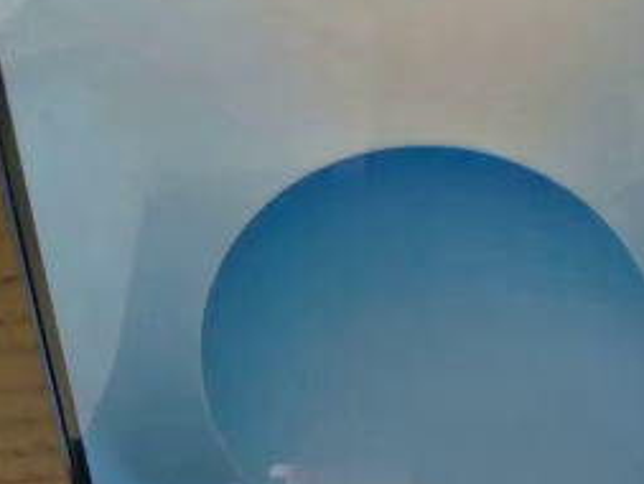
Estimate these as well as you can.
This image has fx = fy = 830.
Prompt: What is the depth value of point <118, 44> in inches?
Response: 3.0 inches.

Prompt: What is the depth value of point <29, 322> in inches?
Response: 3.7 inches.

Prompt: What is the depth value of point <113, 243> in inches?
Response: 3.3 inches.

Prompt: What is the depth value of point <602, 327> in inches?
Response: 3.0 inches.

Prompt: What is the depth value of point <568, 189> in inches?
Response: 2.9 inches.

